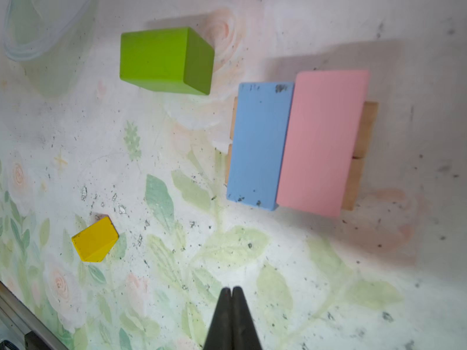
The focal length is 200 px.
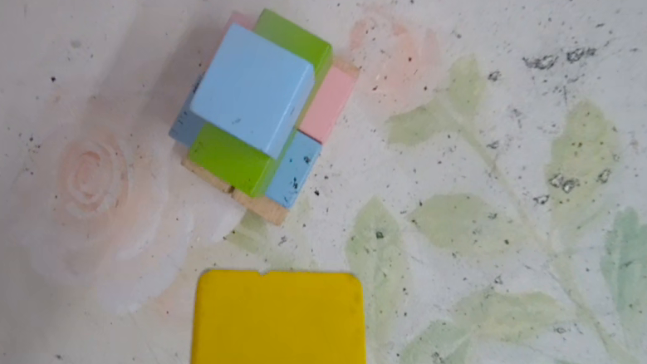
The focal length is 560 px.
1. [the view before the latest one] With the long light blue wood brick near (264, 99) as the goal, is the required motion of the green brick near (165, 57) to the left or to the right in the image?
right
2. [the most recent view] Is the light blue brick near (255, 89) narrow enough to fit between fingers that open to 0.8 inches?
no
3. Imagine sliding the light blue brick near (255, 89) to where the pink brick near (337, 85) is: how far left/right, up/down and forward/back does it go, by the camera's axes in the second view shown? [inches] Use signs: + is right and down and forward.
(+1.3, -0.3, +2.3)
